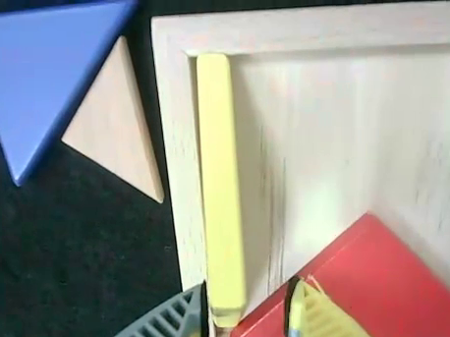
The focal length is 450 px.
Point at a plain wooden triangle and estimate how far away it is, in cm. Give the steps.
Position in the image: (120, 127)
Opposite edges: (62, 139), (145, 119)
Apparent size = √((145 - 62)² + (139 - 119)²) = 85 px
Real size ≈ 2.5 cm
Distance = focal length × real size / apparent size = 450 × 2.5 / 85 = 13.2 cm
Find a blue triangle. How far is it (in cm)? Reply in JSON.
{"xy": [45, 70], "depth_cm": 12.1}
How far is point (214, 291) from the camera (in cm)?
12.7
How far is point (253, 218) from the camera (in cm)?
14.3
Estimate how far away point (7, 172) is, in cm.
14.1
